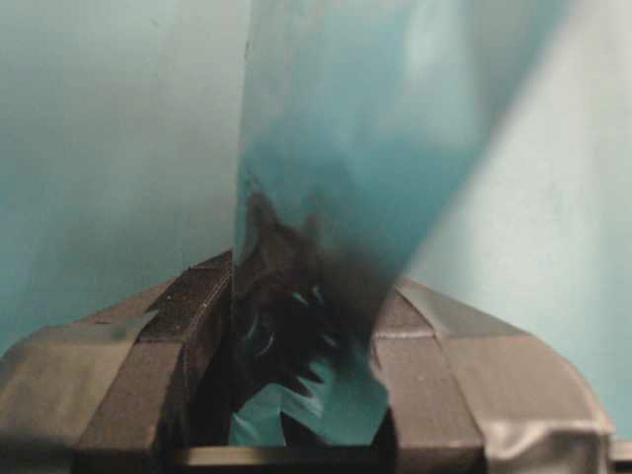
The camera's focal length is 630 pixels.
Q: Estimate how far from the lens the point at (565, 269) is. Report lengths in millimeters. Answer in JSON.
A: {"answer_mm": 193}
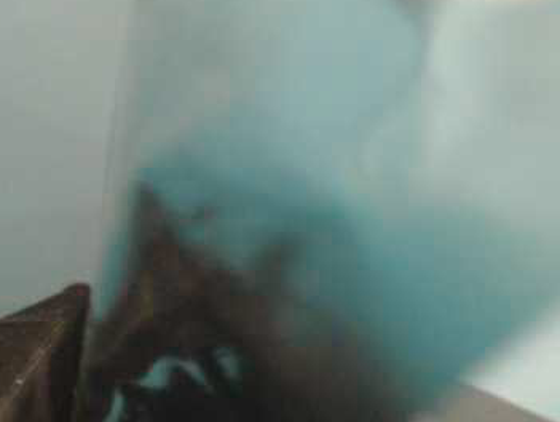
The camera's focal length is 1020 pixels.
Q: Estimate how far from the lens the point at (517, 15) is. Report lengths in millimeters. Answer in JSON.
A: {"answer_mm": 234}
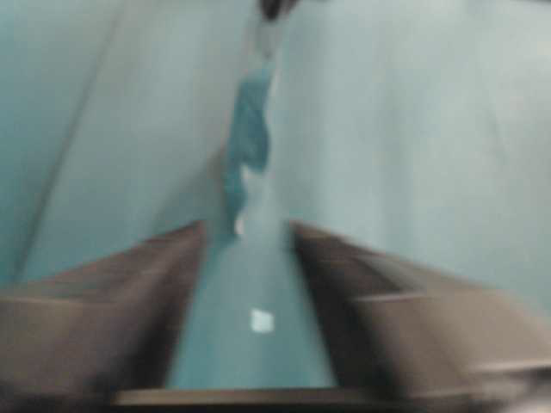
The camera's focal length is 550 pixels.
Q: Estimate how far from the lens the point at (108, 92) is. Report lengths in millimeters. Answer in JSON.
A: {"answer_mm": 425}
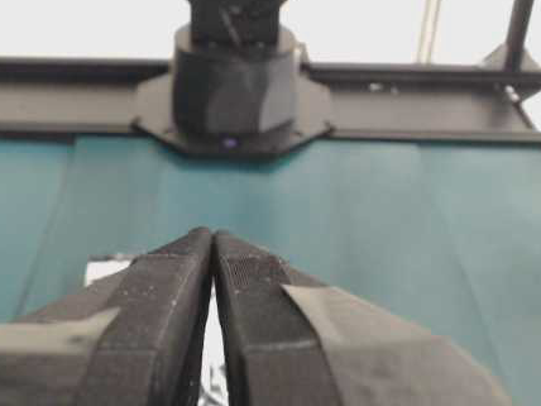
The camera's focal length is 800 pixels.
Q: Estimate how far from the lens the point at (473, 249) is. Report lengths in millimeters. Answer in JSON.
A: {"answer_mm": 678}
